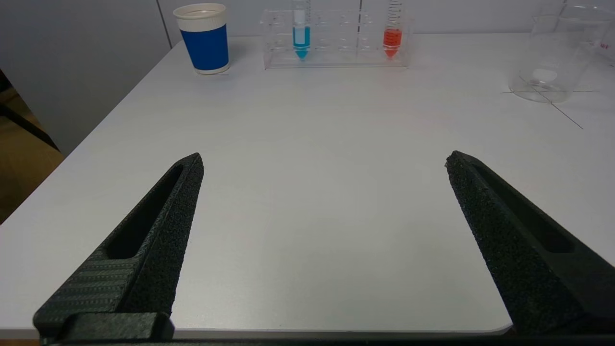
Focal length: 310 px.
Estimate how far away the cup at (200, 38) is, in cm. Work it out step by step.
Physical size ≈ 6.5 cm
Edges: (184, 40), (226, 37)
Size in pixels = √((226 - 184)² + (40 - 37)²) = 42 px
Depth = focal length × physical size / size in pixels = 310 × 6.5 / 42 = 48.0 cm
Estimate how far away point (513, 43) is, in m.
0.594
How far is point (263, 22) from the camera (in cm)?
52.3
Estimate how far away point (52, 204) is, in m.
0.304
